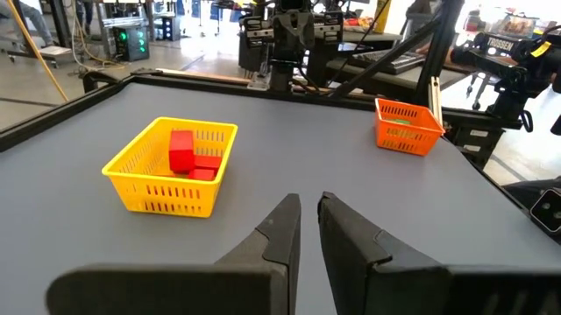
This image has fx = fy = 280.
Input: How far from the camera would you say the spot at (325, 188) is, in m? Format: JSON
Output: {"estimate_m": 0.401}
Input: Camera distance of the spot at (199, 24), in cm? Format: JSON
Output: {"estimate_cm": 481.3}
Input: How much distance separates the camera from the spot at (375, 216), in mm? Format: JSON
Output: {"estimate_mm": 360}
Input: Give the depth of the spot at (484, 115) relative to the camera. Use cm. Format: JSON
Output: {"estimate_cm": 76.6}
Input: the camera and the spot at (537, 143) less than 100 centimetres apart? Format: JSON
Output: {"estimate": false}
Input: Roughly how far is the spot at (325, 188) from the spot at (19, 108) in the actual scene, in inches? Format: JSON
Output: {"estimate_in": 124.2}
